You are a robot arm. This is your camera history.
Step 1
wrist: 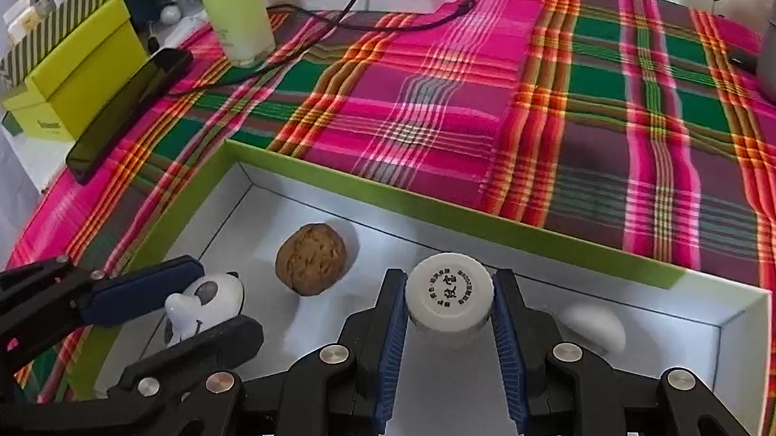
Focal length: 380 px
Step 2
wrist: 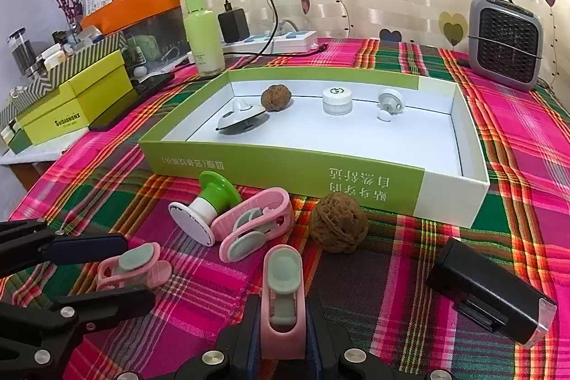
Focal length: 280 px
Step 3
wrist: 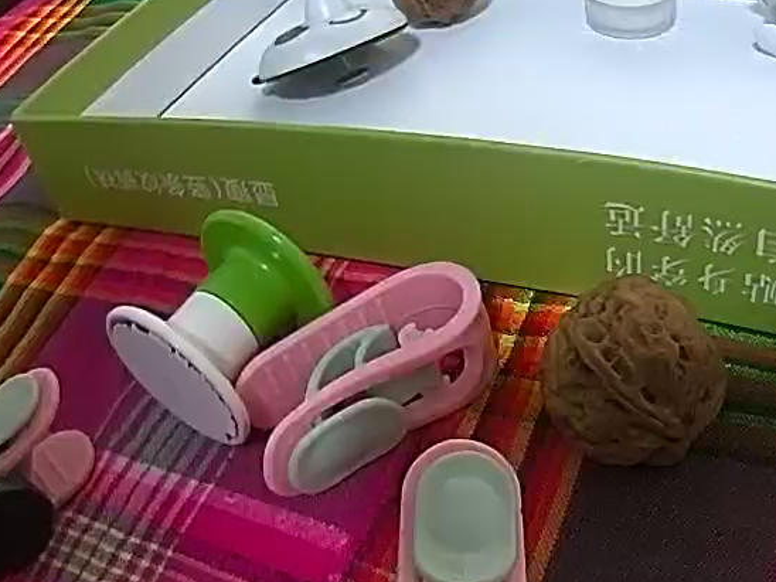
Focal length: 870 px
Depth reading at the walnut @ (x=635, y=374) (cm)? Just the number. 12.8
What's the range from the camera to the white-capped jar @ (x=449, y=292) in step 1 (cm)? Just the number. 10.8
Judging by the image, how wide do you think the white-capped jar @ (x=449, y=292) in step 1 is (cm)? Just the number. 2.6
